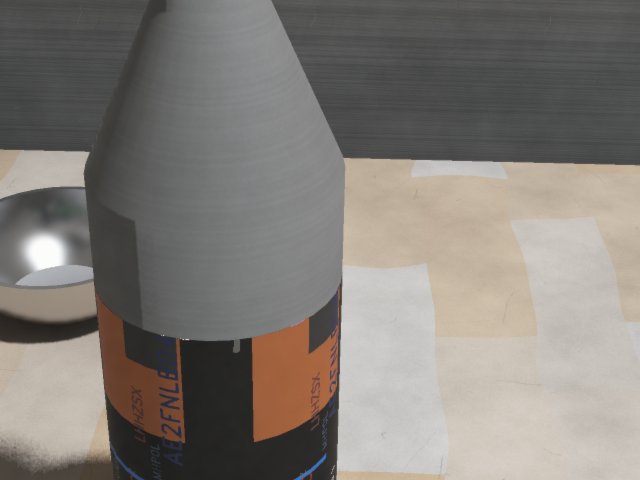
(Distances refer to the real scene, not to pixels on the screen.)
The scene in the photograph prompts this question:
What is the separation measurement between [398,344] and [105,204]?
0.288 meters

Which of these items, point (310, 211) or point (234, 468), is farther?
point (234, 468)

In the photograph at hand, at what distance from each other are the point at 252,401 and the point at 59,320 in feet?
0.829

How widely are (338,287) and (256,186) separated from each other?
0.055 metres

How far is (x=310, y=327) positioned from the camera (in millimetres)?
349

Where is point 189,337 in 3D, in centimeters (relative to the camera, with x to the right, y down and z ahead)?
(-3.7, 2.7, 33.6)

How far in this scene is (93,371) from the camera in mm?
570

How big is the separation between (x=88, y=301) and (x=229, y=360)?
0.246 m

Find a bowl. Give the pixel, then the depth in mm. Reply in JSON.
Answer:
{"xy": [46, 257], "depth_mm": 643}

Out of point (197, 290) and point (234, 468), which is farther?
point (234, 468)

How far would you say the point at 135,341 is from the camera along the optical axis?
1.131 ft

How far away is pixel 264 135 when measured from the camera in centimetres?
31.9

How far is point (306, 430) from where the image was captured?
1.207 ft

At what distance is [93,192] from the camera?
1.094ft

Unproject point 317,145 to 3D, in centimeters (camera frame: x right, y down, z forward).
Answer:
(-0.1, -2.6, 33.3)

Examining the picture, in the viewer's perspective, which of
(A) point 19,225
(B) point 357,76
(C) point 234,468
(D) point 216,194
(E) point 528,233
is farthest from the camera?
(B) point 357,76

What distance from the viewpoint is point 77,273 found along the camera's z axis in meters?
0.637

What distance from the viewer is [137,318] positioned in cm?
34.0
